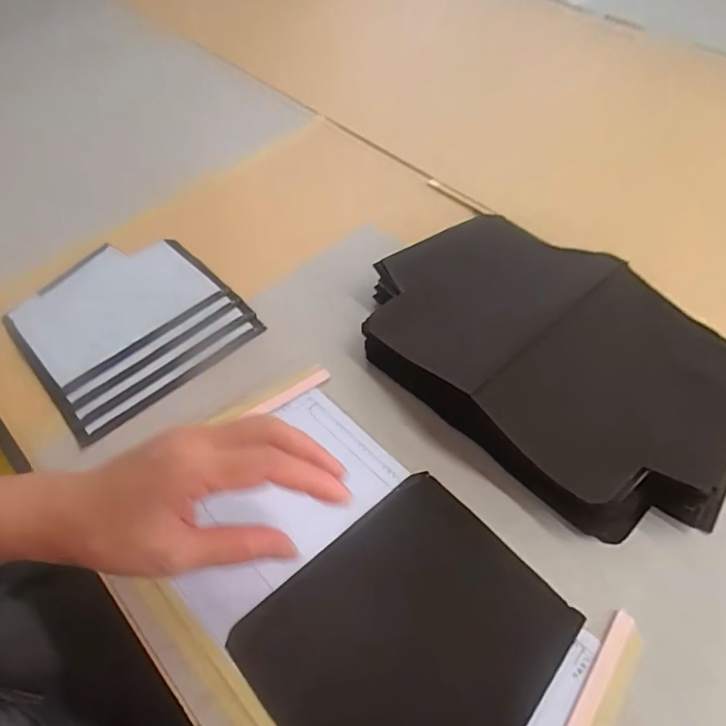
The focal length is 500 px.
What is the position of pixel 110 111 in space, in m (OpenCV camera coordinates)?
(-0.456, -0.446, 0.908)

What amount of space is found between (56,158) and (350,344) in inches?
33.02

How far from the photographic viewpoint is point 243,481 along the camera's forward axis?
9.68 inches

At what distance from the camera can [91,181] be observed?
0.97 metres

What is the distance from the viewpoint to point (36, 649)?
355mm

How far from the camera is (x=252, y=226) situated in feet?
3.34

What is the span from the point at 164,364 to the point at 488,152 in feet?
4.96

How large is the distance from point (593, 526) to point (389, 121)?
1.54 metres

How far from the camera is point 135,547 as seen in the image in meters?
0.23

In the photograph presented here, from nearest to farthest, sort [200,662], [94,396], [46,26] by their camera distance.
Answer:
[200,662], [94,396], [46,26]

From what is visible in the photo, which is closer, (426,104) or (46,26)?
(46,26)

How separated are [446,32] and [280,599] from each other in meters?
1.39

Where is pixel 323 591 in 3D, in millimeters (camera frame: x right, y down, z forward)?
(-26, 145, 309)

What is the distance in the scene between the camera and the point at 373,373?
40.4 cm

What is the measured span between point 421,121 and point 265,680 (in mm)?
1626

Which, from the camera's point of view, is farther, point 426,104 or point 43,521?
point 426,104

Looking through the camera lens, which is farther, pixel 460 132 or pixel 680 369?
pixel 460 132

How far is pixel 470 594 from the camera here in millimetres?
306

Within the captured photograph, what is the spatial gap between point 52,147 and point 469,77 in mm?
1064

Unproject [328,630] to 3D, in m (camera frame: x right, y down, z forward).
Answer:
(-0.022, 0.165, 0.298)

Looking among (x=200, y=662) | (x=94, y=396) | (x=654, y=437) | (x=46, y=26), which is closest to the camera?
(x=200, y=662)

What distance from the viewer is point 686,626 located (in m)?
0.30

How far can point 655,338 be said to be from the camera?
1.232 feet
